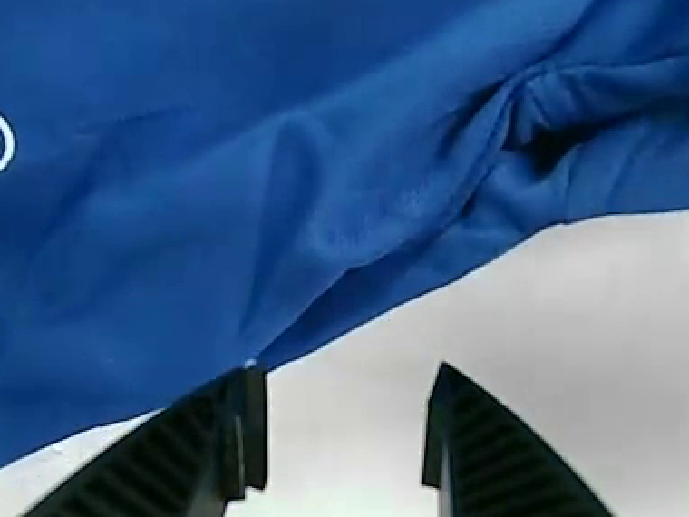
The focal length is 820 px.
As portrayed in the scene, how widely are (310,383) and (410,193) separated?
5.9cm

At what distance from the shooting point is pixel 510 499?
0.103 m

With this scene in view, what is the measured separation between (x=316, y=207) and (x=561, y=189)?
4.6 centimetres

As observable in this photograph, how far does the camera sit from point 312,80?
142 millimetres

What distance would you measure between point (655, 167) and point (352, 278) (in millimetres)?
59

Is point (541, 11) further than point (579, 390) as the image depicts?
No

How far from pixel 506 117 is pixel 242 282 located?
0.057m

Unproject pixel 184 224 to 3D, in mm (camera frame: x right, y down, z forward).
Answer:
(-30, -6, 151)

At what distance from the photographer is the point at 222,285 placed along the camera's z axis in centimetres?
15.6

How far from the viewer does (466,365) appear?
0.190 meters

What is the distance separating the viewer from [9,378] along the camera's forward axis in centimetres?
16.7

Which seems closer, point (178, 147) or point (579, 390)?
point (178, 147)

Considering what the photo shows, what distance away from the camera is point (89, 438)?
0.191 meters

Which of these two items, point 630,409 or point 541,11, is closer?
point 541,11

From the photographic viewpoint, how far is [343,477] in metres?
0.205

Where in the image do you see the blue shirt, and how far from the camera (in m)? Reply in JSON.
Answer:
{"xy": [269, 115], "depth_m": 0.144}

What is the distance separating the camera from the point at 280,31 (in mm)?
138

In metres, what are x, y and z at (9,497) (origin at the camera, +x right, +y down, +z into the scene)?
(-0.083, 0.059, 0.198)
